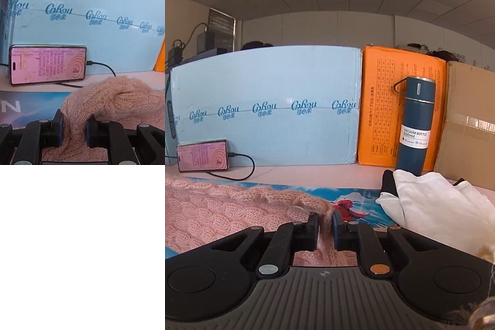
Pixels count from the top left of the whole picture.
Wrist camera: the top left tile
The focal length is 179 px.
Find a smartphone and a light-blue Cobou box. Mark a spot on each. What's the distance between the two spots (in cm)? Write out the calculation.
Smartphone: at (48, 63), depth ≈ 33.2 cm
Light-blue Cobou box: at (87, 10), depth ≈ 33.9 cm
Gap in the image plane ≈ 13.0 cm
Depth gap = 33.9 - 33.2 = 0.7 cm
Straight-line distance = √(gap in the image plane² + depth gap²) = √(13.0² + 0.7²) = 13.0 cm
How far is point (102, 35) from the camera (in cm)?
38.3
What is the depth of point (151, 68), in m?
0.55
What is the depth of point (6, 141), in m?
0.08
